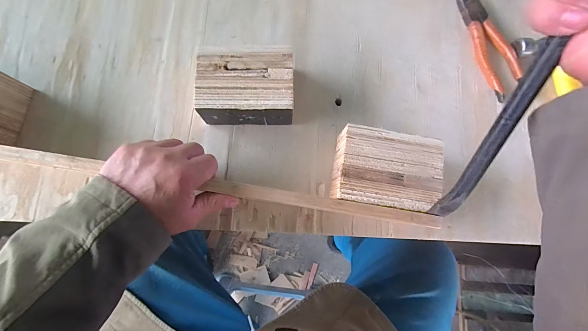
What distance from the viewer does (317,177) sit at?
1.269 feet

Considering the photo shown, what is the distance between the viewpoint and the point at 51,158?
1.068ft

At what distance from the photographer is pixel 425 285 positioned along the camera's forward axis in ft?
1.500

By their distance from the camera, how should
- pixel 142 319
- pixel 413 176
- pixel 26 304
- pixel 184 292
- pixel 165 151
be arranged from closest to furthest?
pixel 26 304
pixel 165 151
pixel 413 176
pixel 142 319
pixel 184 292

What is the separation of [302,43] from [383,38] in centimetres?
12.5

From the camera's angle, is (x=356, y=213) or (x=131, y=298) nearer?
(x=356, y=213)

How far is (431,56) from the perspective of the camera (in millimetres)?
429

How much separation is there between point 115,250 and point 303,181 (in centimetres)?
22.3

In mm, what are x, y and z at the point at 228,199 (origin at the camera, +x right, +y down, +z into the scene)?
(-79, 41, 340)

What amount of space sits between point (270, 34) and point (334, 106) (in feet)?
0.489

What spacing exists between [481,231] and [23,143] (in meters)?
0.645

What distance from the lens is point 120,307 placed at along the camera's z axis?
0.411m

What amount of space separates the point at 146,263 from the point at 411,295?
15.29 inches

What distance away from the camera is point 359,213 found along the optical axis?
0.317 metres

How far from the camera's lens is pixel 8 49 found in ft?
1.431

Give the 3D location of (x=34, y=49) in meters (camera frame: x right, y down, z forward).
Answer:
(-0.398, -0.178, 0.431)

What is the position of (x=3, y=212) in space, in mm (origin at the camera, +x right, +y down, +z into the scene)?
(-387, 63, 374)

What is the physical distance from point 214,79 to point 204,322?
352 millimetres

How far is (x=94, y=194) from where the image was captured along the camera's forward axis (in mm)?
273

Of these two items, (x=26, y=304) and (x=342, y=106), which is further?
(x=342, y=106)

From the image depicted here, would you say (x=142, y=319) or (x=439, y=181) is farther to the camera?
(x=142, y=319)

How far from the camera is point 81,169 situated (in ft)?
1.063

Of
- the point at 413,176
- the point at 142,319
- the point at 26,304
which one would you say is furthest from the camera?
the point at 142,319
